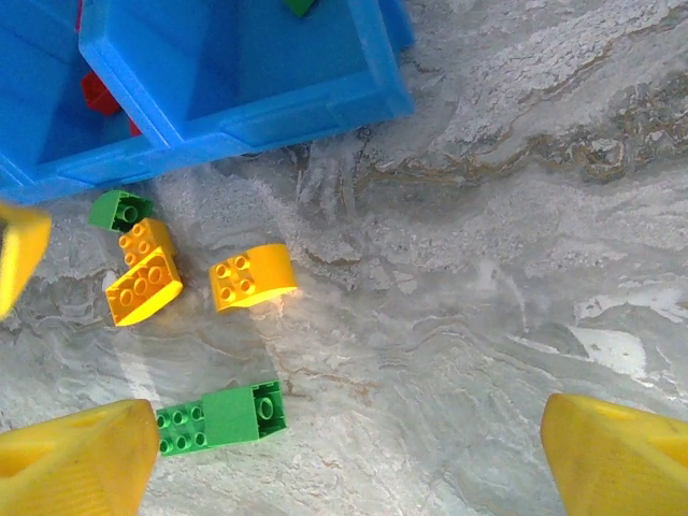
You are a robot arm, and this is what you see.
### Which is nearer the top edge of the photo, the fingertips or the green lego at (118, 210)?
The green lego at (118, 210) is closer to the top edge than the fingertips.

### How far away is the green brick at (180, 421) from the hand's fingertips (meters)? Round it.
My estimate: 0.22 meters.

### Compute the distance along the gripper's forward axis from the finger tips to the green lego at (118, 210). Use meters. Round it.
0.24 meters in the pointing direction.

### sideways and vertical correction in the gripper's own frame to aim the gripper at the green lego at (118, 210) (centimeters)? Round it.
In the gripper's frame, pointing the fingers straight at the green lego at (118, 210) calls for a shift of 18 centimeters to the left and 3 centimeters down.

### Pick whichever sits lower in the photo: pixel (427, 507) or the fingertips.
In the photo, pixel (427, 507) appears lower than the fingertips.

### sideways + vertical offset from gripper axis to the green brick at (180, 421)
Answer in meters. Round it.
The alignment correction needed for the green brick at (180, 421) in the gripper's own frame is 0.11 meters to the left and 0.14 meters down.

